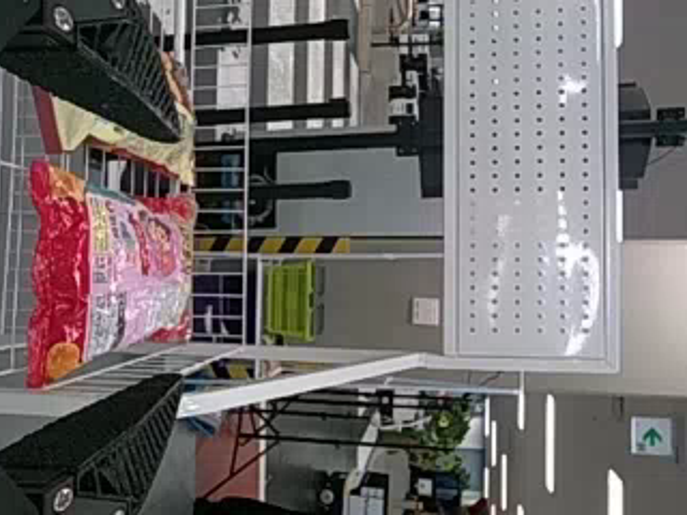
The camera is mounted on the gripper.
Prompt: quick q: the point at (59,359) farther from cam than the point at (675,243)? Return a boolean.
Response: False

Prompt: What distance separates the point at (305,301) from the camera? Use a full sentence.
Response: The depth of the point at (305,301) is 1.98 m.

Prompt: From this vantage point, how far off is the point at (361,217)? Use a full sentence.
Response: The point at (361,217) is at a depth of 2.26 m.

